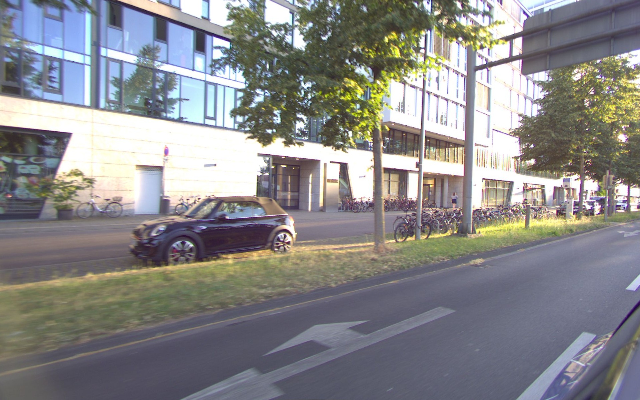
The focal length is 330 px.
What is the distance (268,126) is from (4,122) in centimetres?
1221

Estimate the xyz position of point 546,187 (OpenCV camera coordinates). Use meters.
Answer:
(39.34, -1.42, 56.46)

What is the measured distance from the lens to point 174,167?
1755 cm

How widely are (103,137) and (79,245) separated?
845 centimetres

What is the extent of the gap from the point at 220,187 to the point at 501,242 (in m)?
14.5

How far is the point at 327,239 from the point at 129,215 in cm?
1079

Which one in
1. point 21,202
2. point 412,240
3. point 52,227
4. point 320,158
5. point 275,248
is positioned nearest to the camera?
point 275,248

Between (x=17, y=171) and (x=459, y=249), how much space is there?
675 inches

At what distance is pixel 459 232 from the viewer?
464 inches

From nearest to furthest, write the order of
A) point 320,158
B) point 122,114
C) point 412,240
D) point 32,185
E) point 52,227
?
1. point 412,240
2. point 52,227
3. point 32,185
4. point 122,114
5. point 320,158

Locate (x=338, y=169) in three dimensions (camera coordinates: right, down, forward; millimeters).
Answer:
(1633, -1841, 24124)

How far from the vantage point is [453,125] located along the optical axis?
31.7 metres

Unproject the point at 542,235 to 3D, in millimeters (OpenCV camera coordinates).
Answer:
(8454, 1393, 12337)

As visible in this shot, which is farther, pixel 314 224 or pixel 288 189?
pixel 288 189

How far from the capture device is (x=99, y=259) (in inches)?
293

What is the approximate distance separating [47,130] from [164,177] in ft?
16.7

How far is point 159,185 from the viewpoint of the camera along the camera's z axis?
17.4m

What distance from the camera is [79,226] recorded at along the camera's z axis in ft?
39.8

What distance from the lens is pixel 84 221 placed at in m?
13.8

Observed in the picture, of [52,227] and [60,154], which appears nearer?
[52,227]

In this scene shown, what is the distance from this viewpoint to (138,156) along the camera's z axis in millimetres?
16448

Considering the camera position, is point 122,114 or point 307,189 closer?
point 122,114

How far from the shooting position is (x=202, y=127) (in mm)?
18458
